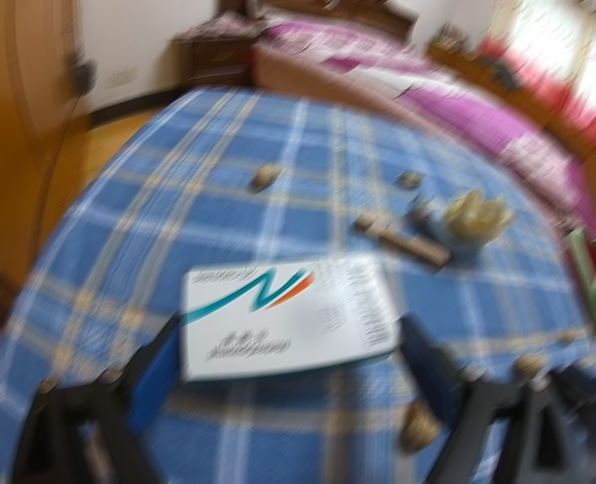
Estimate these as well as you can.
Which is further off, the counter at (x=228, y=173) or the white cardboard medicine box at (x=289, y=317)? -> counter
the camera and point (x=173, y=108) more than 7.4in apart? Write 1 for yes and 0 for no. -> 1
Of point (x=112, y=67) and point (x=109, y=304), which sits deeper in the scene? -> point (x=112, y=67)
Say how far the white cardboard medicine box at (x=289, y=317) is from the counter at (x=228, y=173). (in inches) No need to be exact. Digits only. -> 6
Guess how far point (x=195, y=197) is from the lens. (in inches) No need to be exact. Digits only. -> 8
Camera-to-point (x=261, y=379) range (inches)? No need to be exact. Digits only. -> 4
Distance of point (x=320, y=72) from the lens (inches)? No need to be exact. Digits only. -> 40
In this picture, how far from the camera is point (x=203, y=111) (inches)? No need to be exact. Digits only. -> 11
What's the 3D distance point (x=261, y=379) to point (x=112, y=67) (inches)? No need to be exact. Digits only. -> 75
